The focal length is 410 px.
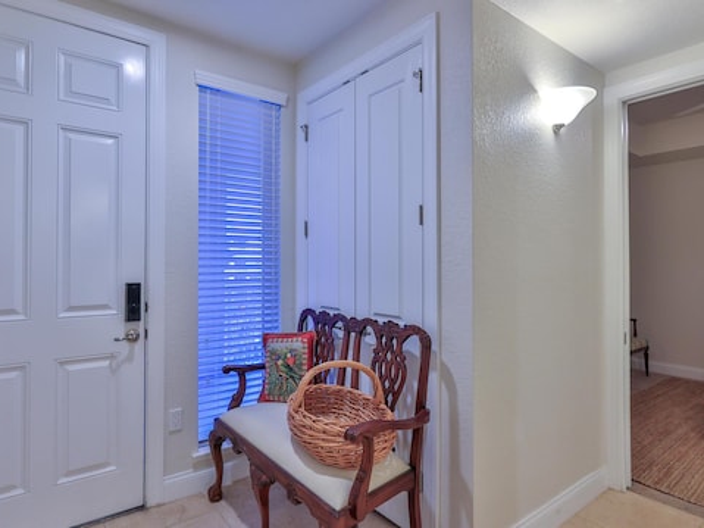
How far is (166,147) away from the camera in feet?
6.80

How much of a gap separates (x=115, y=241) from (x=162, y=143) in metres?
0.56

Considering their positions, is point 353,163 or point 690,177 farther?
point 690,177

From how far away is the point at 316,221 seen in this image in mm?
2403

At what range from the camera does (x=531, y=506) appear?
195cm

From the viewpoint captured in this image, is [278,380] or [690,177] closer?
[278,380]

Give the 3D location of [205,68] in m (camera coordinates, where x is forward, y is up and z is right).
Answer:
(2.21, 1.08, -0.81)

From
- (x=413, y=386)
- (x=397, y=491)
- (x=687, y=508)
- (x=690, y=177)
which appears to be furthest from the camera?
(x=690, y=177)

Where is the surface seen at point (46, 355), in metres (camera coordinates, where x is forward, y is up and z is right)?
(1.74, -0.41, -1.38)

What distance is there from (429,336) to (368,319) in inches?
12.8

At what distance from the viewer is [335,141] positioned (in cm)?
226

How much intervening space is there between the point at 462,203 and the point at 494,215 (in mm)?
175

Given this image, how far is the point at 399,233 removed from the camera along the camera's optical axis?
1.92 meters

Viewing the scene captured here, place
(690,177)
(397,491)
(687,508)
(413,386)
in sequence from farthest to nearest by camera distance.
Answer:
1. (690,177)
2. (687,508)
3. (413,386)
4. (397,491)

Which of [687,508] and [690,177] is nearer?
[687,508]

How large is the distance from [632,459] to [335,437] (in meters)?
2.38

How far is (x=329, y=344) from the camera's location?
217 centimetres

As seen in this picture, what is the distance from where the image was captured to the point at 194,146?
2173 millimetres

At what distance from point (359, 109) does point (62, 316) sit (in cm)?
174

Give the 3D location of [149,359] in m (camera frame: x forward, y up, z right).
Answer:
(2.01, -0.48, -1.03)

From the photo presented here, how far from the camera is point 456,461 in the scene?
1701 millimetres

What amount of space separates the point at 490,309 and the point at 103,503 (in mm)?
2000

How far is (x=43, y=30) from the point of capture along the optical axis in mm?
1729
